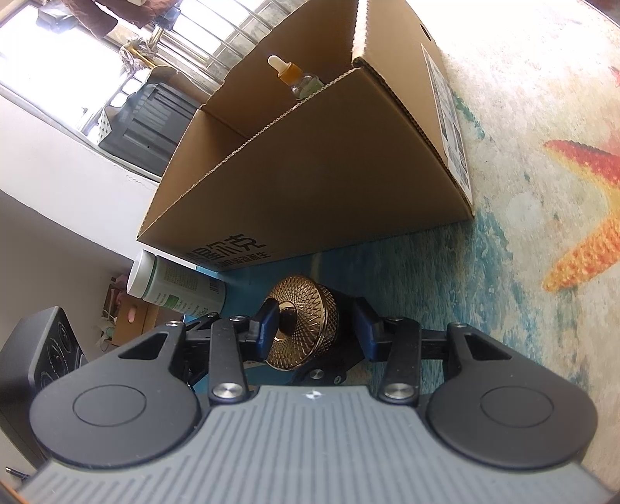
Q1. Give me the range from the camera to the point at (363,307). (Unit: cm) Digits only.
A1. 12.1

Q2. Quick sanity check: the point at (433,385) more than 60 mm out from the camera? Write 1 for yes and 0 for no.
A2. 1

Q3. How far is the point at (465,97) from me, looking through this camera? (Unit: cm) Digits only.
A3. 18.2

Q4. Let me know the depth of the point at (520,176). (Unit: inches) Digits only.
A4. 5.2

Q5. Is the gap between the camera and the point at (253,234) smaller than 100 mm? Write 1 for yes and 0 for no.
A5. 0

